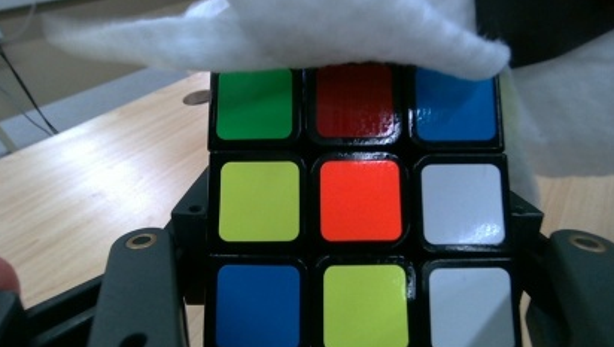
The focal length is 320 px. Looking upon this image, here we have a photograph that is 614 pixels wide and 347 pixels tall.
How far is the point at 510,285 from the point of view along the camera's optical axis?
65 millimetres

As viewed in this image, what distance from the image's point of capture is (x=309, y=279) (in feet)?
0.221

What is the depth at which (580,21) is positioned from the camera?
6.1 centimetres

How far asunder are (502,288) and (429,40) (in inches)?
2.03

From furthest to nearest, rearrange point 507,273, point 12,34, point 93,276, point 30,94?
point 30,94 > point 12,34 > point 93,276 > point 507,273

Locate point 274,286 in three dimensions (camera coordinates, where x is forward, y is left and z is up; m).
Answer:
(0.067, 0.007, -0.024)

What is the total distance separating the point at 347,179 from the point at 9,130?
1.673 meters

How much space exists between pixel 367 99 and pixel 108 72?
1689 millimetres

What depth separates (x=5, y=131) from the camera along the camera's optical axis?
1.245 m

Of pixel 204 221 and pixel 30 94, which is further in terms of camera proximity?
pixel 30 94

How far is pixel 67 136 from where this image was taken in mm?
404

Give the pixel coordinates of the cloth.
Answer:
(288,30)

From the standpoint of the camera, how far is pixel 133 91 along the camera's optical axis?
2037 mm

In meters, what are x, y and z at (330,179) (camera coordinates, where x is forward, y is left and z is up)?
(0.070, -0.005, -0.001)

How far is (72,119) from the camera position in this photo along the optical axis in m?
1.708

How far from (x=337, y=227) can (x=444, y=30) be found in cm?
4.4

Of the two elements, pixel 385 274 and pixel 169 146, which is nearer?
pixel 385 274

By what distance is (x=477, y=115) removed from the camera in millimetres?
69

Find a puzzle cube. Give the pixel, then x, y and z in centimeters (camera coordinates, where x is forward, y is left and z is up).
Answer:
(358, 203), at (6.9, -1.1, -0.6)
